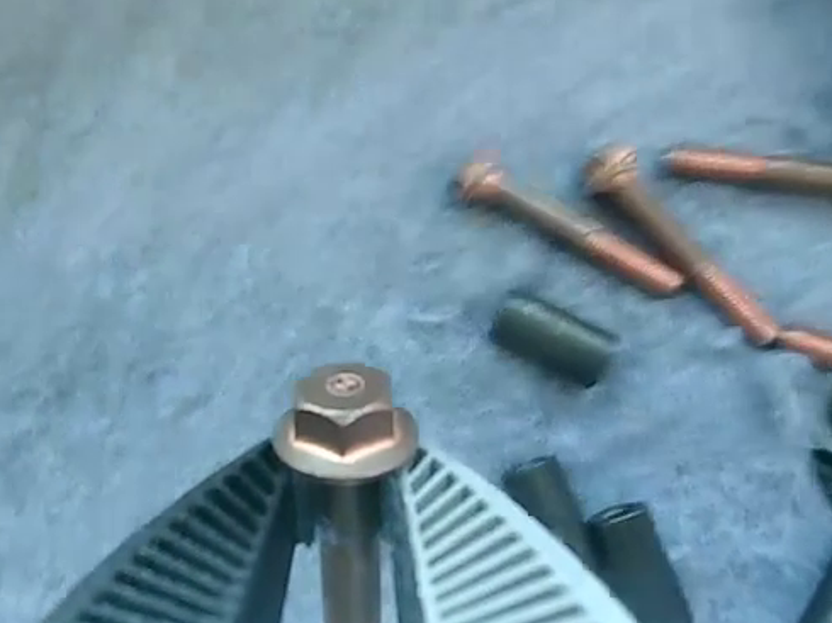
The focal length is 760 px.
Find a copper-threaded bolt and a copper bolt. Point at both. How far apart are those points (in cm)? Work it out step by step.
Copper-threaded bolt: at (612, 172), depth: about 22.7 cm
Copper bolt: at (484, 182), depth: about 23.3 cm
Difference across the image: about 3.7 cm
Depth difference = 23.3 - 22.7 = 0.6 cm
Total distance = sqrt(difference across the image^2 + depth difference^2) = sqrt(3.7^2 + 0.6^2) = 3.7 cm
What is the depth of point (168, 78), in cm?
26.6
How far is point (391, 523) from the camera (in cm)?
11.2
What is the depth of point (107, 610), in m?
0.09
